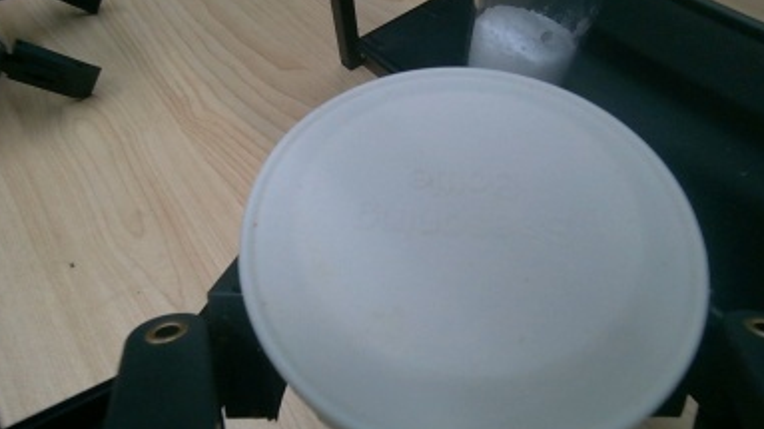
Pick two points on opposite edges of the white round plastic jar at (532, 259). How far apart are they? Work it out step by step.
Real size ≈ 7.5 cm
Opposite edges: (240, 259), (707, 259)
Apparent size = 707 − 240 = 467 px
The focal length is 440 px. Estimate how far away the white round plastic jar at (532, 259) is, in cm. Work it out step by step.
Depth = focal length × real size / apparent size = 440 × 7.5 / 467 = 7.1 cm
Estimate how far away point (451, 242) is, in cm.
7.2
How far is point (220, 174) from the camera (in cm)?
22.9
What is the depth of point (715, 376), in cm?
6.6
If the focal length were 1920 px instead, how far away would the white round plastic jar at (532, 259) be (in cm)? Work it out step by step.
Depth = focal length × real size / apparent size = 1920 × 7.5 / 467 = 30.8 cm
